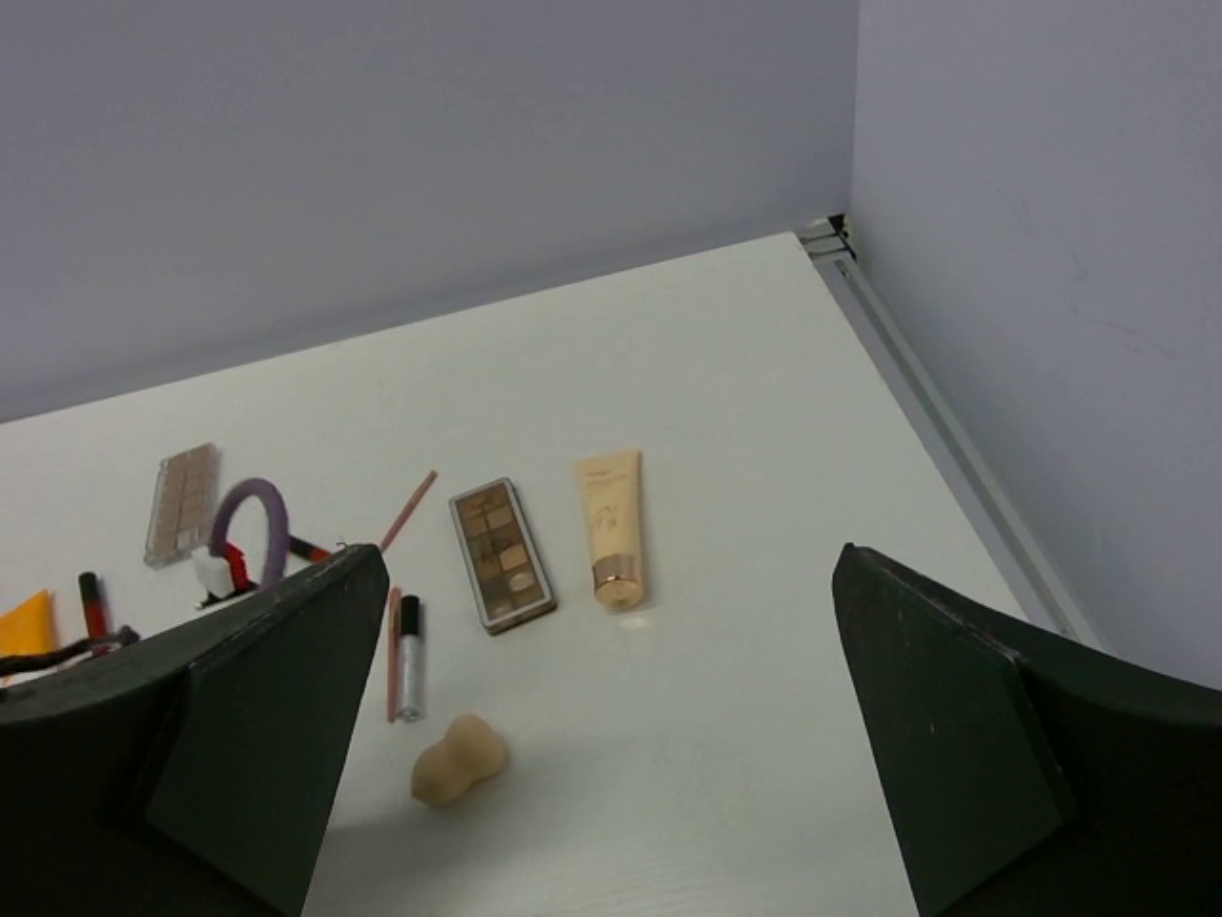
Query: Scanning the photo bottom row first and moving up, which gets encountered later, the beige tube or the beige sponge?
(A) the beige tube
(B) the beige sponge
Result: A
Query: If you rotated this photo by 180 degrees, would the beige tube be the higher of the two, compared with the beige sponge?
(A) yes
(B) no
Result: B
